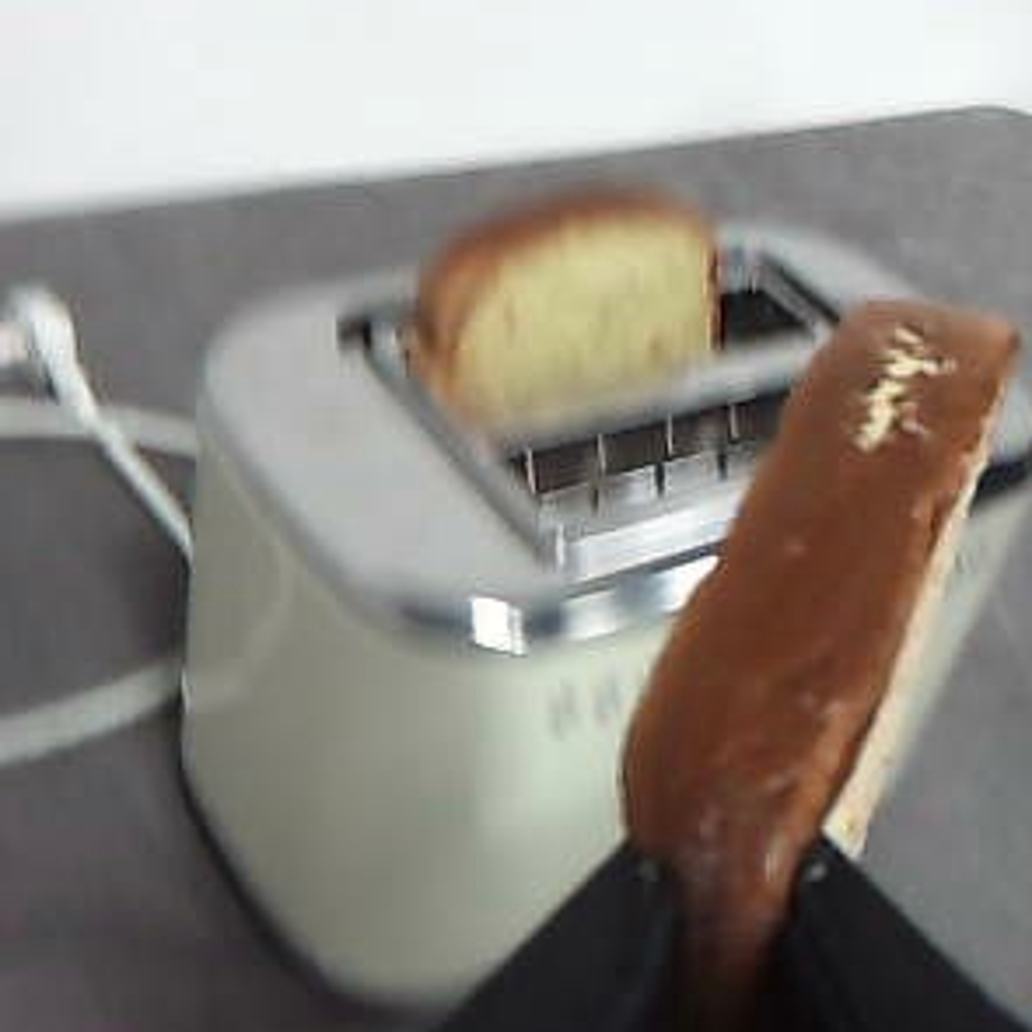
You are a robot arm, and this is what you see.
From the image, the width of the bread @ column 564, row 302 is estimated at 6 centimetres.
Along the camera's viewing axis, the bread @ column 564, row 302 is 46 centimetres out.
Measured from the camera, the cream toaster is 38 centimetres away.
